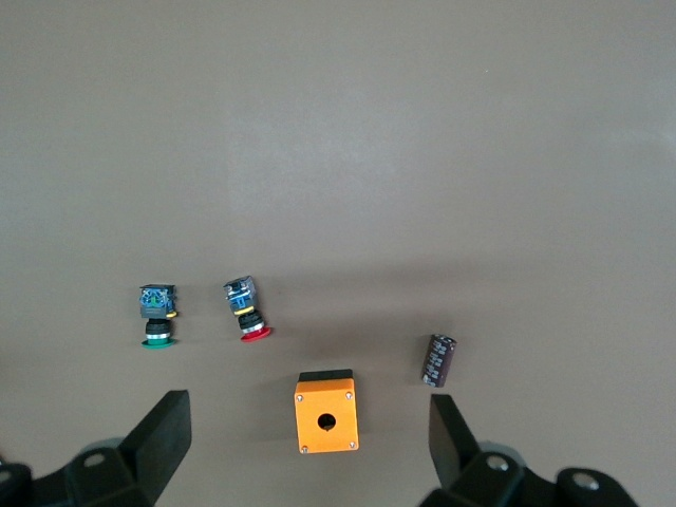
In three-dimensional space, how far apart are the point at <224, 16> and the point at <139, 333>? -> 41.3 cm
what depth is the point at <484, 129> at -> 50.6 cm
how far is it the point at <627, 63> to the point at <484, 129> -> 19.1 cm
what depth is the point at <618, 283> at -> 53.0 cm
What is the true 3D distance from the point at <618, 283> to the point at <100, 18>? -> 72.9 cm
